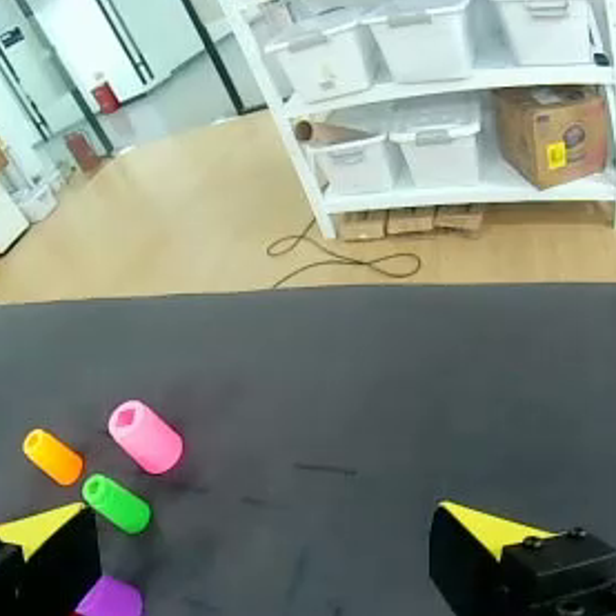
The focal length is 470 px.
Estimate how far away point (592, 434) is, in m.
0.25
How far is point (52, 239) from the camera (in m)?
3.13
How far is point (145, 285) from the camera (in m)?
2.09
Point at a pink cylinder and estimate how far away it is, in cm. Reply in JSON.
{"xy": [145, 432], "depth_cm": 34.3}
